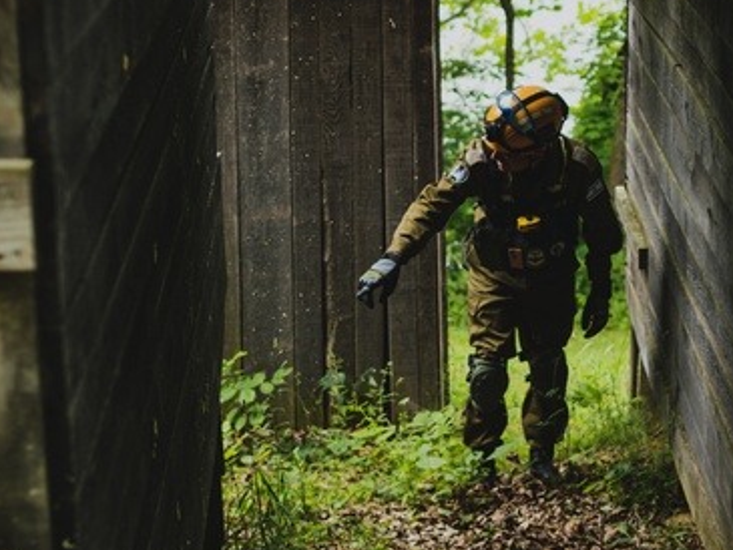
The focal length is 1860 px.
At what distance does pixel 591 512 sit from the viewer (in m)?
8.14

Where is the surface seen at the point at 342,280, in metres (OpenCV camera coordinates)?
(-0.12, 0.03, 9.50)

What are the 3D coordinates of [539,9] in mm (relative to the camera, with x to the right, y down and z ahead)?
(1405, -2168, 15068)

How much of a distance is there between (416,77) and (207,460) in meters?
3.65

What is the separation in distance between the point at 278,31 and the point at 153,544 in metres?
5.49

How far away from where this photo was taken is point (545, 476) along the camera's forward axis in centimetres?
860

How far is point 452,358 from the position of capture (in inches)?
468

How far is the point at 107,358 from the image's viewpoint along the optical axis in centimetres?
335

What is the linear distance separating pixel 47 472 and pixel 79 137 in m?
0.54

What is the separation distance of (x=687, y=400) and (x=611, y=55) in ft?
23.2

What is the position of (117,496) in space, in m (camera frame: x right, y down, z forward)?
(-0.45, 0.41, 3.46)

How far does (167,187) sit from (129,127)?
0.82 m

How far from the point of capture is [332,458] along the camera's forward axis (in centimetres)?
920

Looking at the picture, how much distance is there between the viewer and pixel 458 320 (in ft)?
44.1

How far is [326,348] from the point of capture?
9.61m

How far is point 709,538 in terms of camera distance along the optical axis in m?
7.17

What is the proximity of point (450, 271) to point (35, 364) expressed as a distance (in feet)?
38.6

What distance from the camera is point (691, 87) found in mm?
7469
